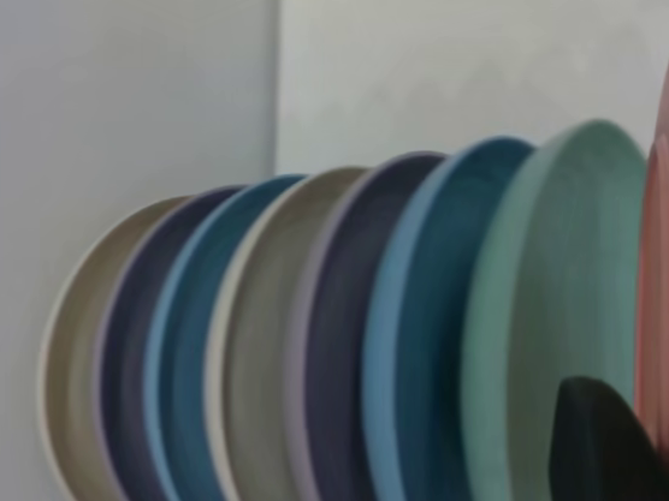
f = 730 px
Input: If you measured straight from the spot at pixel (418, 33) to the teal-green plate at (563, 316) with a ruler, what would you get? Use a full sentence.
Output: In the real scene, the spot at pixel (418, 33) and the teal-green plate at (563, 316) are separated by 26.5 cm, point to point.
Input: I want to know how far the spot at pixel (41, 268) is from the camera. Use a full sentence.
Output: The spot at pixel (41, 268) appears at a camera distance of 41.6 cm.
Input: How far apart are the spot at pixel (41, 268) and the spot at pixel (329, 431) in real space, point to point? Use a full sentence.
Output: The actual distance between the spot at pixel (41, 268) and the spot at pixel (329, 431) is close to 23.0 cm.
